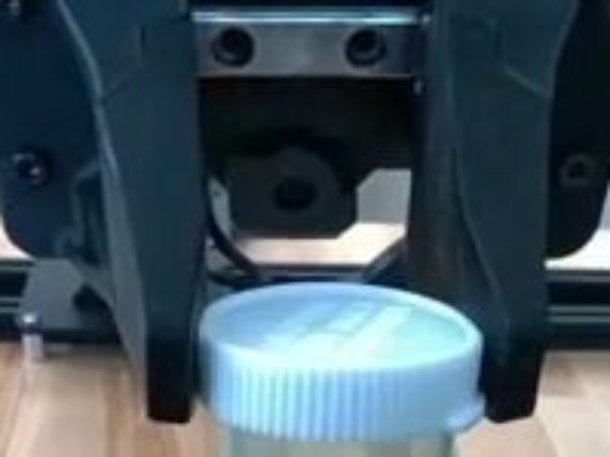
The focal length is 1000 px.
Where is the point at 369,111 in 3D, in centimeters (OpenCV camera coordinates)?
(1.0, -1.8, 16.3)

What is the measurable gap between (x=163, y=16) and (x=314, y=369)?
0.200 ft

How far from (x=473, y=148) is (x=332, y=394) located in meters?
0.05

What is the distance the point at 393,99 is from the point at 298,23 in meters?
0.02

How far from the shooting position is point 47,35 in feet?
0.48

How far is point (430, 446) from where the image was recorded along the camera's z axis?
0.307 ft

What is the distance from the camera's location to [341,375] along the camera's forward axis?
9.0cm

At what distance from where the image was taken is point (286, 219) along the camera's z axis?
170 mm

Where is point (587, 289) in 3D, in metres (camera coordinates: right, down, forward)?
(0.177, 0.040, 0.639)

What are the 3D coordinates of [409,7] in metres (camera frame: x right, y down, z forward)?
(0.015, -0.032, 0.154)

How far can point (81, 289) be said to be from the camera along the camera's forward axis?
1.892 feet

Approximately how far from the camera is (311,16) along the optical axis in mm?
153

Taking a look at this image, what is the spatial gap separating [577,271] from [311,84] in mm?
525

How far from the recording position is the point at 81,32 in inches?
5.14

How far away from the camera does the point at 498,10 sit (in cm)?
13.4

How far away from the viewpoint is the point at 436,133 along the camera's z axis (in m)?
0.13
